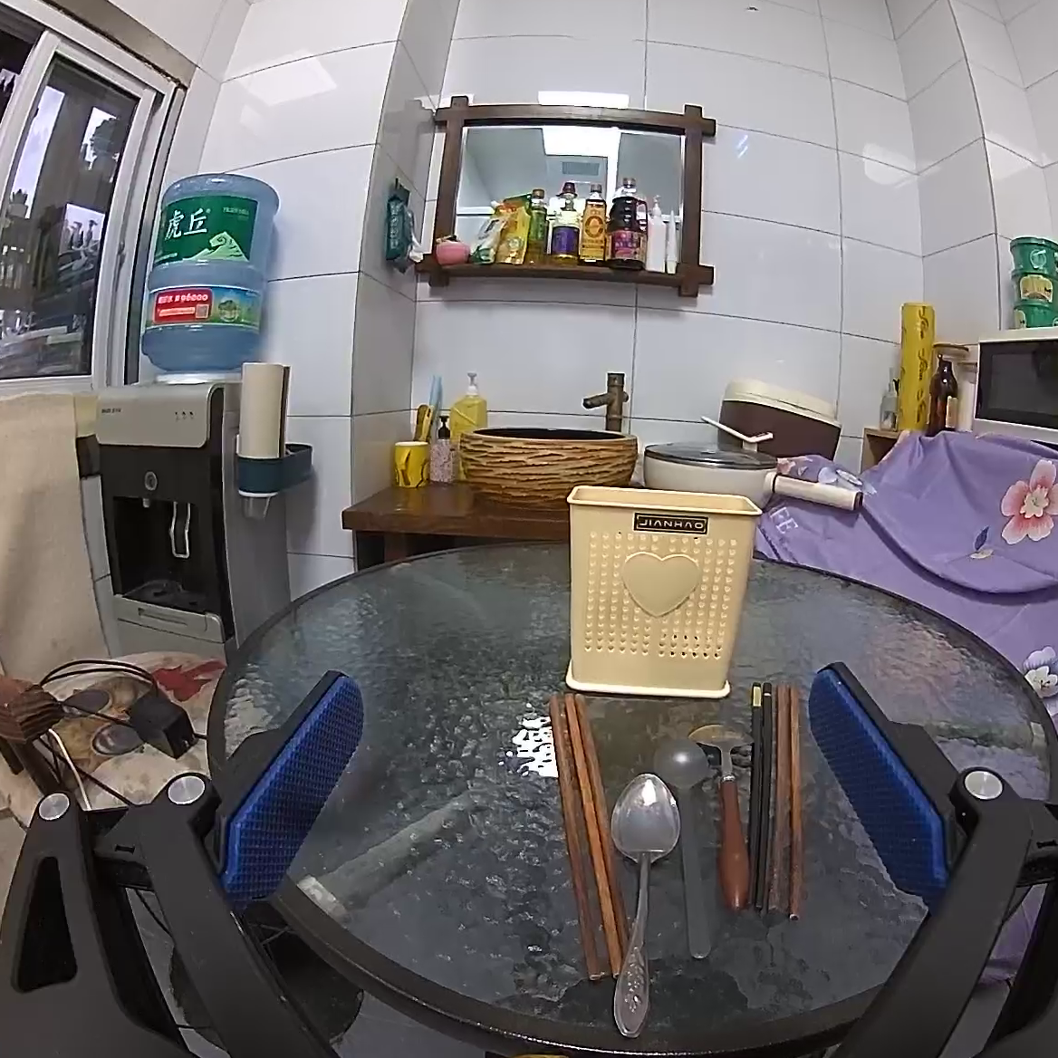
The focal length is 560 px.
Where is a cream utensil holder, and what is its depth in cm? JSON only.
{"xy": [659, 591], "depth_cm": 40.7}
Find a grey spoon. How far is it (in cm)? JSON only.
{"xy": [685, 827], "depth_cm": 27.8}
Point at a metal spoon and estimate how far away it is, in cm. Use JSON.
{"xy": [644, 863], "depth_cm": 24.8}
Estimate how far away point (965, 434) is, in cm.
105.9
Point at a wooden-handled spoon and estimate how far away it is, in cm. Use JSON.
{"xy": [730, 818], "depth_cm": 26.7}
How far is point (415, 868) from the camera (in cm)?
23.3
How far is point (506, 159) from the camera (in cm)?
131.0
